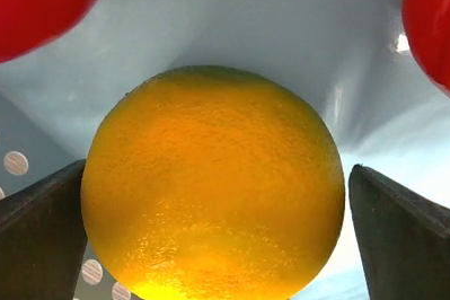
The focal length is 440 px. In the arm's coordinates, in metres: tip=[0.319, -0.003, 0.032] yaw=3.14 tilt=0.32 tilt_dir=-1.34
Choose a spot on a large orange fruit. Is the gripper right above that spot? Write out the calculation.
Large orange fruit: pixel (213, 186)
Going straight down, the gripper lands at: (221, 171)
Gap right in the picture ≈ 0.000 m
Gap up in the picture ≈ 0.019 m (measured parallel to the ground, though from here the point appears below the landing spot)
Picture right, in the arm's axes = (cos(yaw), sin(yaw)) = (cos(3.14), sin(3.14)) = (-1.000, 0.002)
Picture up, in the arm's axes = (-sin(yaw), cos(yaw)) = (-0.002, -1.000)
Move = gap right * picture right + gap up * picture up = 0.000 * (-1.000, 0.002) + 0.019 * (-0.002, -1.000) = (0.000, -0.019) m
Goal = tip + move = (0.319, -0.003) + (0.000, -0.019) = (0.319, -0.022) m
Length of the move = sqrt(0.000^2 + (-0.019)^2) = 0.019 m
Lined up (within 0.02 m)? 0.019 < 0.02, so yes
